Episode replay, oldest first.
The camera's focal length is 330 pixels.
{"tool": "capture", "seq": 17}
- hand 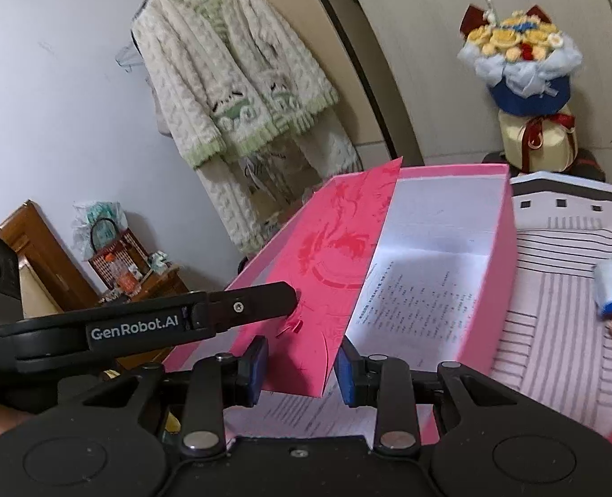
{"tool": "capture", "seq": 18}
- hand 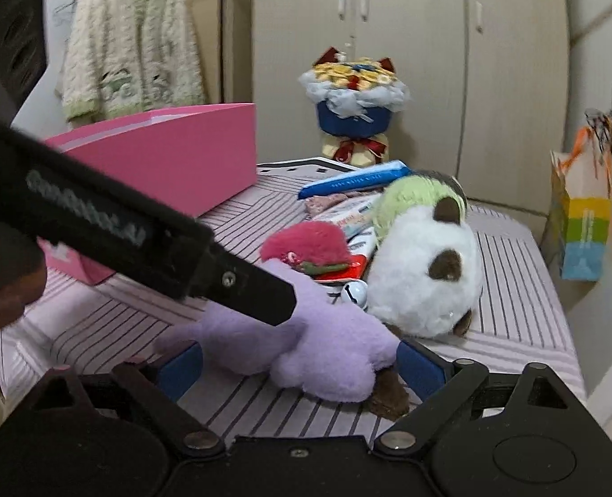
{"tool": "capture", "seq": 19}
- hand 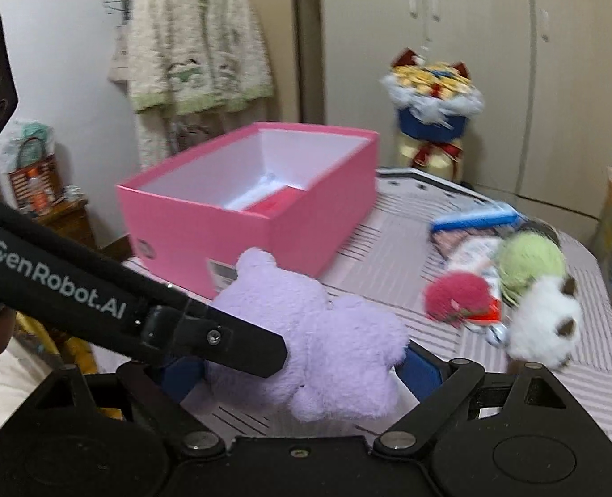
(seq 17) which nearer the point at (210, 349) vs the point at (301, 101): The point at (210, 349)
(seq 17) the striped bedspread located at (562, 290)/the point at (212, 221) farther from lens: The point at (212, 221)
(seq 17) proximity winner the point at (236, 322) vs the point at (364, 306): The point at (236, 322)
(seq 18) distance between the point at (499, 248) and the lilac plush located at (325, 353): 27.0 centimeters
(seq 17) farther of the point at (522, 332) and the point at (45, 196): The point at (45, 196)
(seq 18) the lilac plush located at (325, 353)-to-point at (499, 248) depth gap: 17.5 centimeters
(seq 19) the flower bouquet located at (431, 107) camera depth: 72.3 centimeters
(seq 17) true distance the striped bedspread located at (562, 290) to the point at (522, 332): 6.7 centimeters
